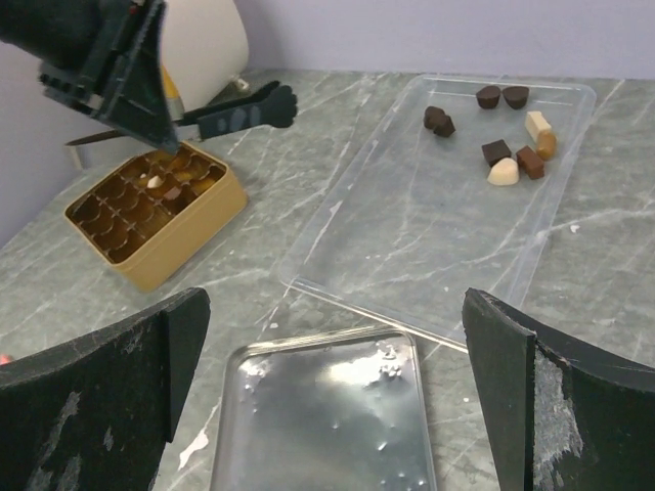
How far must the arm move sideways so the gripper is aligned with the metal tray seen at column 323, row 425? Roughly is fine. 18 mm left
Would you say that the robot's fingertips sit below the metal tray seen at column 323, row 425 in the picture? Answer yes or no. no
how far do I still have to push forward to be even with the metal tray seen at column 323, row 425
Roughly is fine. ~44 mm
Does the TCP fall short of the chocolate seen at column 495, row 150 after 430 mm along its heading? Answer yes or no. no
